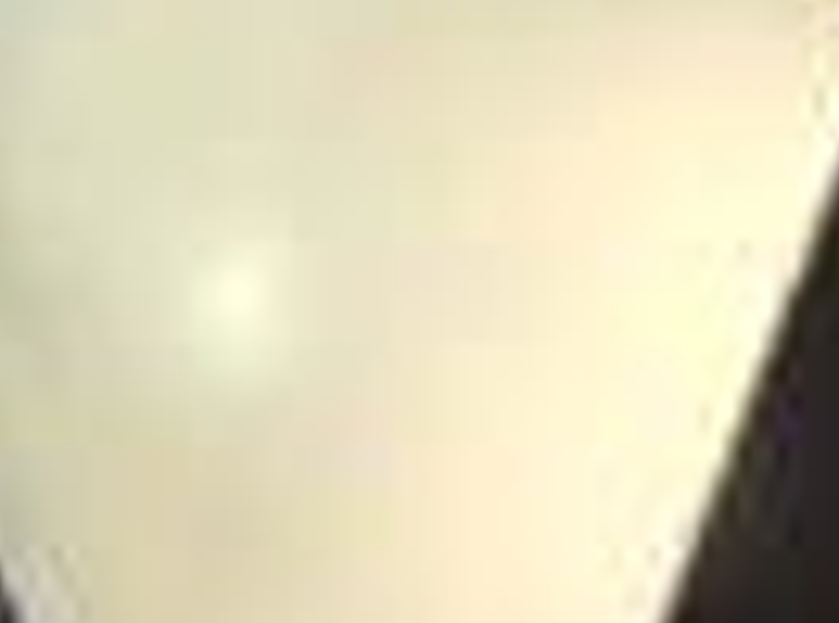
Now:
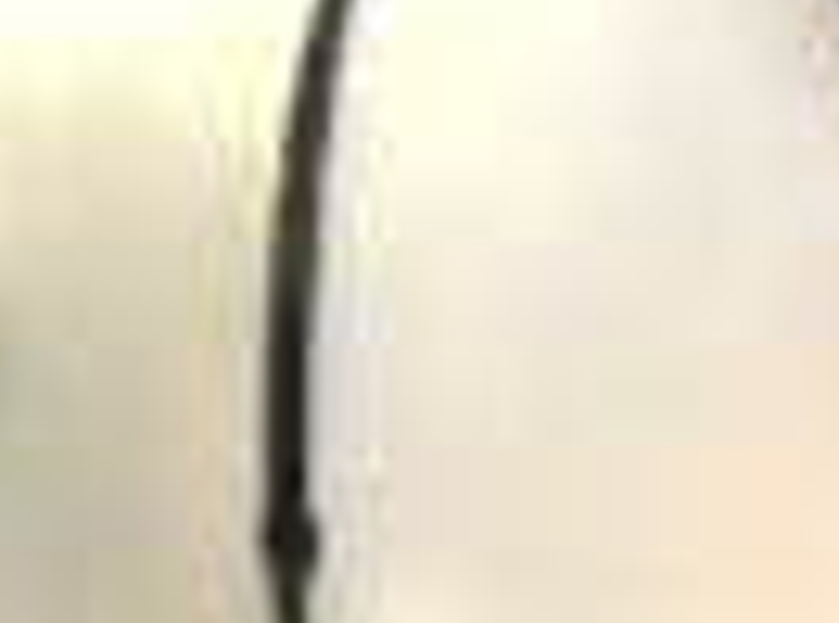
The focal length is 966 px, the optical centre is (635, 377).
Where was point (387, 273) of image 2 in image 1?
out of view
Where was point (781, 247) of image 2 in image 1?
out of view
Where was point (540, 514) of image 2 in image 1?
out of view
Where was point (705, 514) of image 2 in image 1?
out of view
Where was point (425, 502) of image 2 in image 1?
out of view
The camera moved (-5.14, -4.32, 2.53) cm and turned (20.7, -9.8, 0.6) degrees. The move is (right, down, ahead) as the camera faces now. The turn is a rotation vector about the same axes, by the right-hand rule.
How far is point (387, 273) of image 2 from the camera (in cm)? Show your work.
Same point in image 1: out of view, so can't triangulate
Depth: about 17.1 cm
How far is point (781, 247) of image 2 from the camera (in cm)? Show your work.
Same point in image 1: out of view, so can't triangulate
Depth: about 20.0 cm
